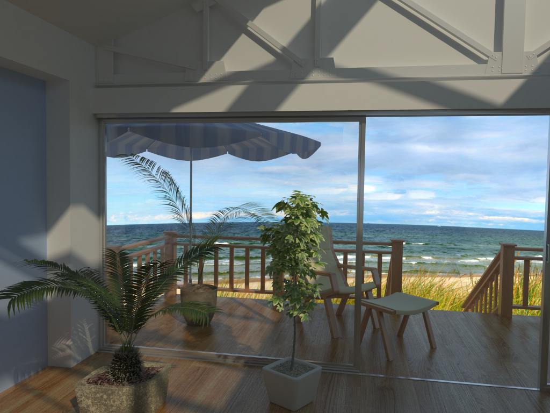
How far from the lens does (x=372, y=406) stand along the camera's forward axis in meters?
3.14

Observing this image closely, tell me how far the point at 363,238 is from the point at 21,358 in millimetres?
7615

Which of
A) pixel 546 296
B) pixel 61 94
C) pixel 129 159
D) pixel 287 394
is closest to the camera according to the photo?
pixel 287 394

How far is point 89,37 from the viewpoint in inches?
147

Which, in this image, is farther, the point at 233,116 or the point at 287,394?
the point at 233,116

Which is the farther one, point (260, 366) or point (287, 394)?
point (260, 366)

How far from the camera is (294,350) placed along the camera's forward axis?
3.15 m

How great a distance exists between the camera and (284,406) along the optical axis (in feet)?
10.1

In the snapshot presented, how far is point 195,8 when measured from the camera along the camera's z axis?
12.3 ft

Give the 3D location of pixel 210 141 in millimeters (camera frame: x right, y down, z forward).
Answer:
(-518, -523, 3846)

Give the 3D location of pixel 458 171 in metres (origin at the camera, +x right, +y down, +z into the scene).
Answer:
(3.74, -0.70, 9.67)

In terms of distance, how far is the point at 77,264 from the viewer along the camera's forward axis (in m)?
3.75

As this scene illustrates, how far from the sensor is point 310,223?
3.14 m

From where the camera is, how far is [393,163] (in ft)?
32.6

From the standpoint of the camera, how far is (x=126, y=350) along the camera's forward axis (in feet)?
9.71

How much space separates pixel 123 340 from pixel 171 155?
1.62m

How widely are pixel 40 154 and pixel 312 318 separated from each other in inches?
95.5

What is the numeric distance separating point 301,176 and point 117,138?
1.59m

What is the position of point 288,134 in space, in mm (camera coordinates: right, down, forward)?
(103, -565, 3727)

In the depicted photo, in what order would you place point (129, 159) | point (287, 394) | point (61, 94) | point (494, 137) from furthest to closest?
point (494, 137) → point (129, 159) → point (61, 94) → point (287, 394)

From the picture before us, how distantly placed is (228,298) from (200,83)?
1.73 metres

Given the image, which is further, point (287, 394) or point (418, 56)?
point (418, 56)

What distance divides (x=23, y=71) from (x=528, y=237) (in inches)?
358
